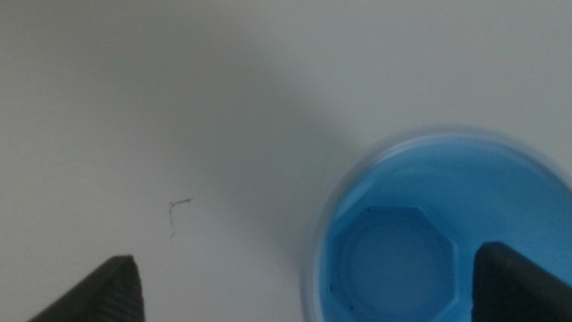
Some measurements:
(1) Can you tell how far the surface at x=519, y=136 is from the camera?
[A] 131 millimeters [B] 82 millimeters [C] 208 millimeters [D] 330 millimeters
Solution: [C] 208 millimeters
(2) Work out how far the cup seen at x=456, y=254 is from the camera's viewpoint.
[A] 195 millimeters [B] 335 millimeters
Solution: [A] 195 millimeters
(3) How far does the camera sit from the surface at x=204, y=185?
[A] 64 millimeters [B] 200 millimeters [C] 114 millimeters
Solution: [B] 200 millimeters
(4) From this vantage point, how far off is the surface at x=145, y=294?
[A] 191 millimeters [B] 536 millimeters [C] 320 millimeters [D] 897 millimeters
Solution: [A] 191 millimeters
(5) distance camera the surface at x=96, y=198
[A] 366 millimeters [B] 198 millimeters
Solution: [B] 198 millimeters
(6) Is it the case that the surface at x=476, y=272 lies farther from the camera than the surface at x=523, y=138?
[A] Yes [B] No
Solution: [B] No
